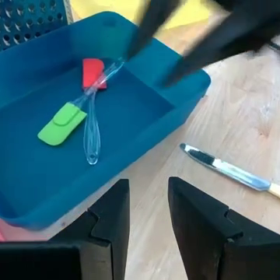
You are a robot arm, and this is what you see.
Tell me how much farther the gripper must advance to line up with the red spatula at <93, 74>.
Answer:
0.265m
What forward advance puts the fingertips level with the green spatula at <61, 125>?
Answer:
0.192m
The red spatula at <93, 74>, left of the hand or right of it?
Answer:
left
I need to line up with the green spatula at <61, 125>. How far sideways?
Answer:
left: 0.084m
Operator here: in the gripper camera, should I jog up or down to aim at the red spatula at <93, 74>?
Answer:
up
